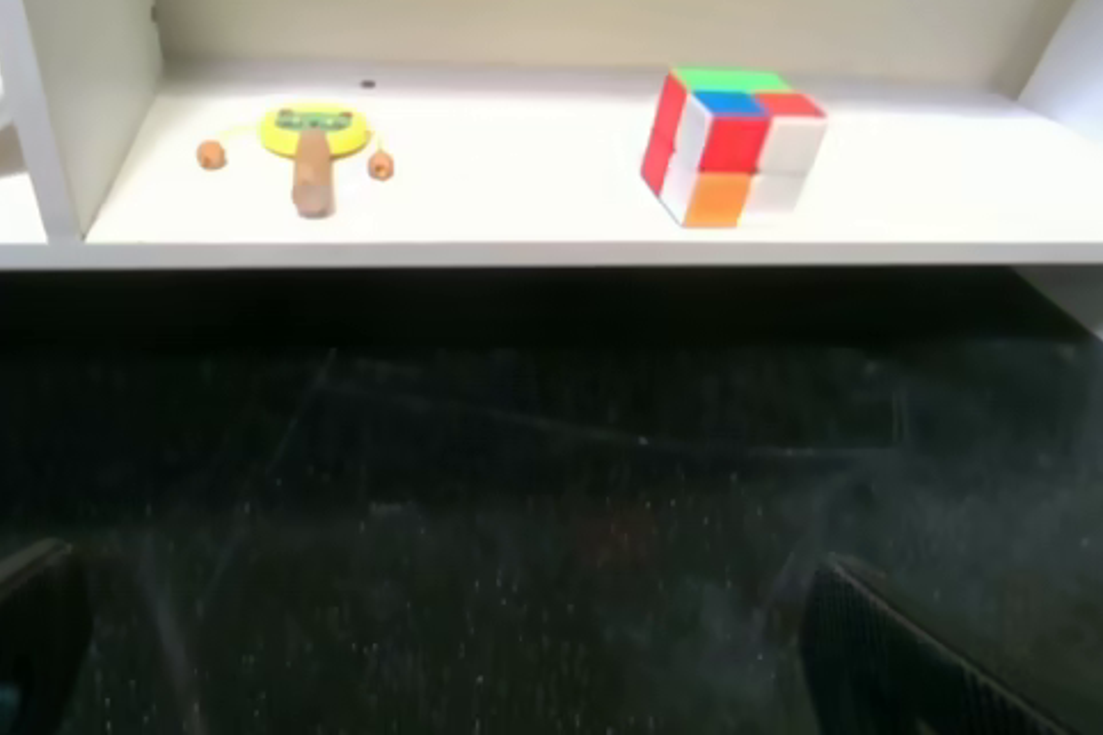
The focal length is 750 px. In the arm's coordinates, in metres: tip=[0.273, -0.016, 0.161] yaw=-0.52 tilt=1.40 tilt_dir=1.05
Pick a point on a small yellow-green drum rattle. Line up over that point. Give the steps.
Small yellow-green drum rattle: pixel (314, 147)
Spot straight below the gripper: below the picture
Offset right in the picture ≈ -0.060 m
Offset up in the picture ≈ 0.247 m
Picture right, in the arm's axes = (cos(yaw), sin(yaw)) = (cos(-0.52), sin(-0.52)) = (0.868, -0.497)
Picture up, in the arm's axes = (-sin(yaw), cos(yaw)) = (0.497, 0.868)
Move = offset right * picture right + offset up * picture up = -0.060 * (0.868, -0.497) + 0.247 * (0.497, 0.868) = (0.071, 0.244) m
Target = tip + move = (0.273, -0.016) + (0.071, 0.244) = (0.344, 0.228) m
Distance to move = sqrt(0.071^2 + 0.244^2) = 0.254 m
Lined up to begin with (within 0.02 m)? 0.254 >= 0.02, so no
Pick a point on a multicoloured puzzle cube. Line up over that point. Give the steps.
Multicoloured puzzle cube: pixel (731, 140)
Spot straight below the gripper: below the picture
Offset right in the picture ≈ 0.107 m
Offset up in the picture ≈ 0.215 m
Picture right, in the arm's axes = (cos(yaw), sin(yaw)) = (cos(-0.52), sin(-0.52)) = (0.868, -0.497)
Picture up, in the arm's axes = (-sin(yaw), cos(yaw)) = (0.497, 0.868)
Move = offset right * picture right + offset up * picture up = 0.107 * (0.868, -0.497) + 0.215 * (0.497, 0.868) = (0.200, 0.133) m
Target = tip + move = (0.273, -0.016) + (0.200, 0.133) = (0.473, 0.117) m
Distance to move = sqrt(0.200^2 + 0.133^2) = 0.240 m
Lined up to begin with (within 0.02 m)? 0.240 >= 0.02, so no
